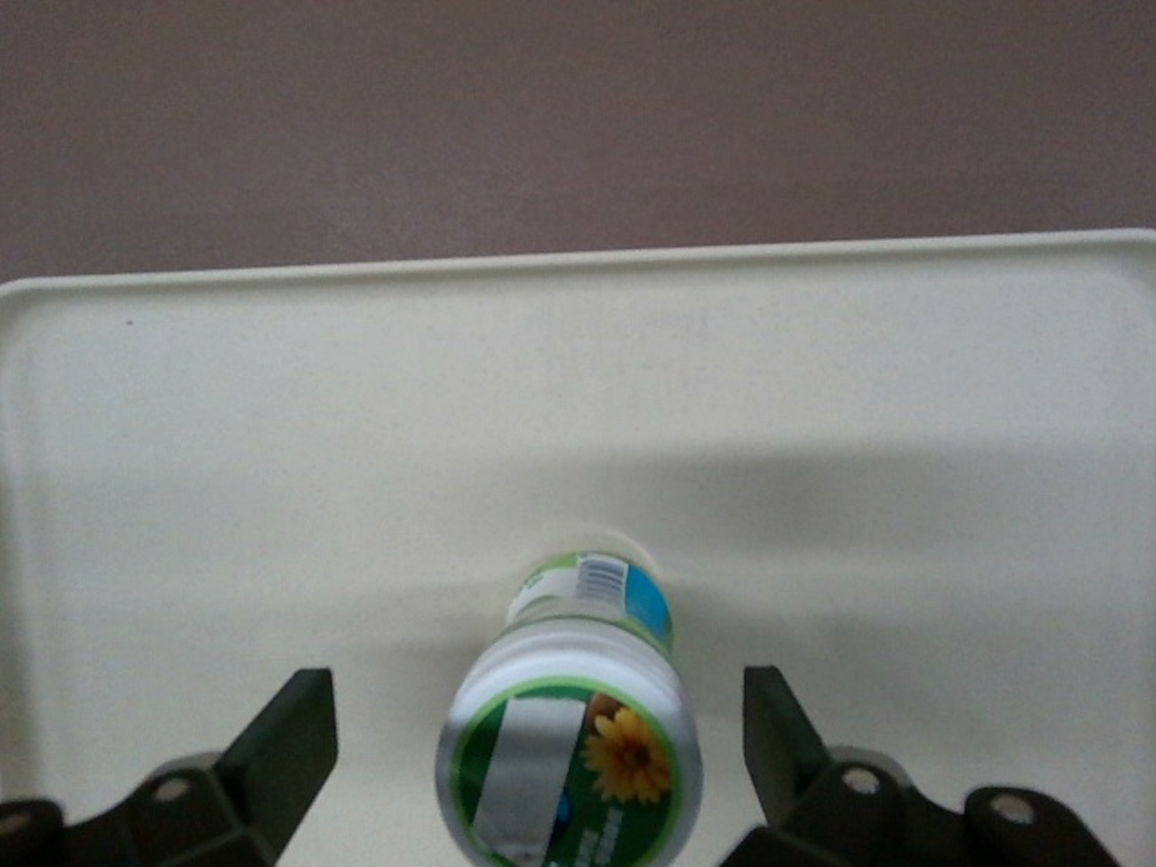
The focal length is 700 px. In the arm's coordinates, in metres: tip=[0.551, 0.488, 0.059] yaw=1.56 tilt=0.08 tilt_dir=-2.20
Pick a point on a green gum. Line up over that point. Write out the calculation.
Green gum: pixel (571, 734)
Where the gripper would land: (542, 673)
Offset right in the image ≈ 0.008 m
Offset up in the image ≈ -0.005 m
Image right, in the arm's axes = (cos(yaw), sin(yaw)) = (cos(1.56), sin(1.56)) = (0.011, 1.000)
Image up, in the arm's axes = (-sin(yaw), cos(yaw)) = (-1.000, 0.011)
Move = offset right · image right + offset up · image up = 0.008 · (0.011, 1.000) + (-0.005) · (-1.000, 0.011) = (0.005, 0.008) m
Target = tip + move = (0.551, 0.488) + (0.005, 0.008) = (0.556, 0.496) m
Length of the move = √(0.005² + 0.008²) = 0.009 m
Already lined up (within 0.02 m)? 0.009 < 0.02, so yes
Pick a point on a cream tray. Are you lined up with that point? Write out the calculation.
Cream tray: pixel (217, 452)
Where the gripper would land: (542, 673)
Offset right in the image ≈ -0.113 m
Offset up in the image ≈ 0.044 m
Image right, in the arm's axes = (cos(yaw), sin(yaw)) = (cos(1.56), sin(1.56)) = (0.011, 1.000)
Image up, in the arm's axes = (-sin(yaw), cos(yaw)) = (-1.000, 0.011)
Move = offset right · image right + offset up · image up = -0.113 · (0.011, 1.000) + 0.044 · (-1.000, 0.011) = (-0.045, -0.113) m
Target = tip + move = (0.551, 0.488) + (-0.045, -0.113) = (0.506, 0.375) m
Length of the move = √((-0.045)² + (-0.113)²) = 0.122 m
Lined up (within 0.02 m)? 0.122 ≥ 0.02, so no
